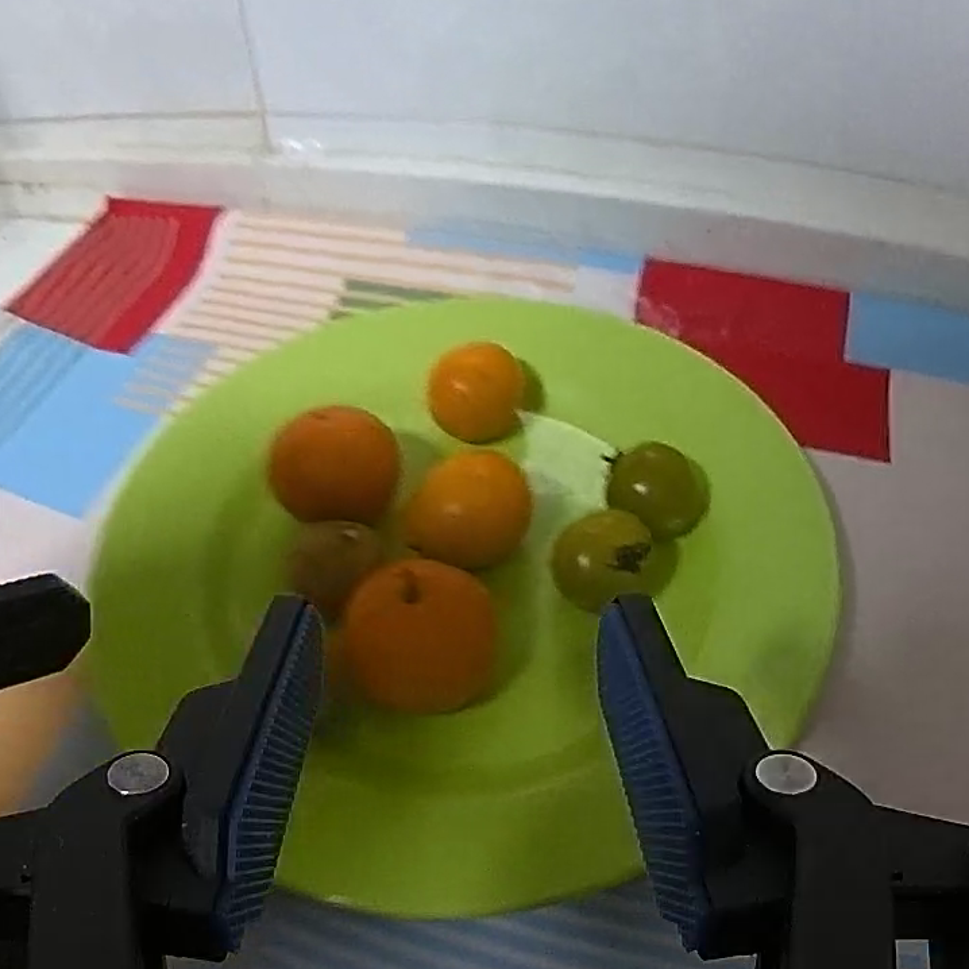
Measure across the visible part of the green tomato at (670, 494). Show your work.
Physical span ~ 3.1 cm
Opposite edges: (615, 458), (703, 516)
Apparent span = sqrt((703 - 615)**2 + (516 - 458)**2) = 105 px
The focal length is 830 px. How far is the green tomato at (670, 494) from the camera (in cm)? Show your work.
Distance = focal length * physical span / apparent span = 830 * 3.1 / 105 = 24.5 cm
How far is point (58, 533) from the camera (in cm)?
27.1
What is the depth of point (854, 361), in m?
0.29
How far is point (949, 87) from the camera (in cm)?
25.5
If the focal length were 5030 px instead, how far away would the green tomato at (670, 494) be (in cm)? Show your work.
Distance = focal length * physical span / apparent span = 5030 * 3.1 / 105 = 148.5 cm
